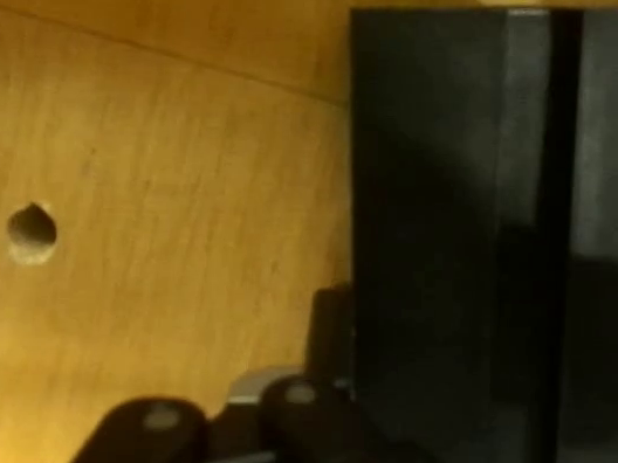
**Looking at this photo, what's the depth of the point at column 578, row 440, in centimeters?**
15.5 centimeters

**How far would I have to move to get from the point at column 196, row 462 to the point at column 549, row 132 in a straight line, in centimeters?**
8.2 centimeters

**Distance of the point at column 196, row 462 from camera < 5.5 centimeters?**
no

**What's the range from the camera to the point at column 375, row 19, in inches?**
5.4 inches

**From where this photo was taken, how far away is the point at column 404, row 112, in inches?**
5.6 inches

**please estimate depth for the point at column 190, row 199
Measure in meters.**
0.165 meters

